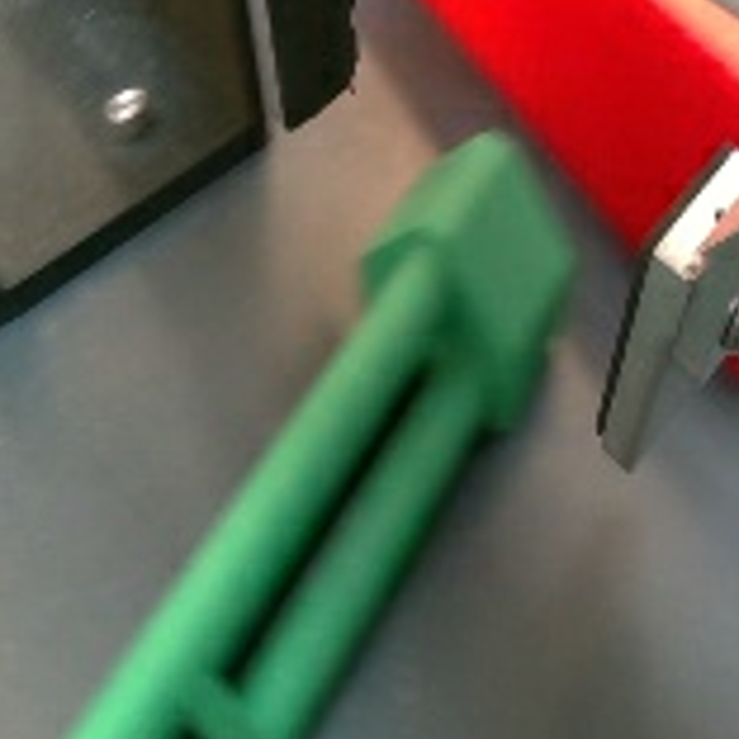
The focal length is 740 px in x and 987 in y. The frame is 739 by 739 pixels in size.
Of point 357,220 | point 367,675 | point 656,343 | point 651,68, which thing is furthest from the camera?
point 357,220

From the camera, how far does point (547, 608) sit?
0.143 metres

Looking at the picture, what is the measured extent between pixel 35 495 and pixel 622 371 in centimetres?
12.3

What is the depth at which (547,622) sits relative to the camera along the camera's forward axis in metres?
0.141

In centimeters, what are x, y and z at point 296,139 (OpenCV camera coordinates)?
(-2.1, -5.0, 21.5)

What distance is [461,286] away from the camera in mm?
142

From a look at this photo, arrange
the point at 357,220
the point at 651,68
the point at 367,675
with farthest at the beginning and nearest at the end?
the point at 357,220, the point at 651,68, the point at 367,675

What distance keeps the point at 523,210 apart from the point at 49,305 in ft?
0.386

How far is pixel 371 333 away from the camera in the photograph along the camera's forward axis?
13.7cm

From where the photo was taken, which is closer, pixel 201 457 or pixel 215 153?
pixel 201 457

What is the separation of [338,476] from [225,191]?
3.82 inches

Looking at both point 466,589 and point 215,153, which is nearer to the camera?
point 466,589

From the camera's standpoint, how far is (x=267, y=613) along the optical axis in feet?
0.463

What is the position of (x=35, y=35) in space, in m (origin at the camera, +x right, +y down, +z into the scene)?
(-0.102, -0.077, 0.233)

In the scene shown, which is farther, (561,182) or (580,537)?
(561,182)

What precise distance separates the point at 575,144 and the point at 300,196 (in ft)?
0.245

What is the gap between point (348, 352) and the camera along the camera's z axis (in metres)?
0.136

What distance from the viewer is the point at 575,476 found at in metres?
0.156

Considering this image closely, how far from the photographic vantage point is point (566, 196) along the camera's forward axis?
0.197 m

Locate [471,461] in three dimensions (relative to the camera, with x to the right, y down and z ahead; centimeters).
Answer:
(2.2, 1.5, 16.0)

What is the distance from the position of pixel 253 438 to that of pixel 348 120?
0.282 ft

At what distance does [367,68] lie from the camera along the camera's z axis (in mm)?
230

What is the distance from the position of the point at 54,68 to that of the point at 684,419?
190 mm
